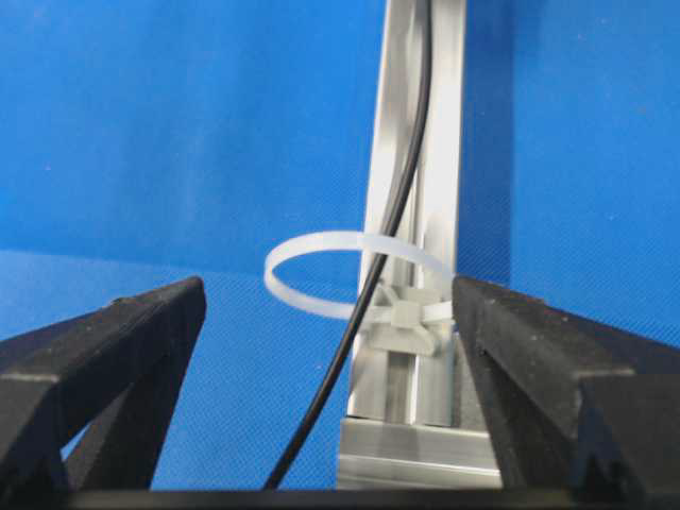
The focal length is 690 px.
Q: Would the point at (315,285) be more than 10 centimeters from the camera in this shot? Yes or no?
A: Yes
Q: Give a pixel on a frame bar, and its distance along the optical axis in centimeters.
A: (442,128), 23.1 centimeters
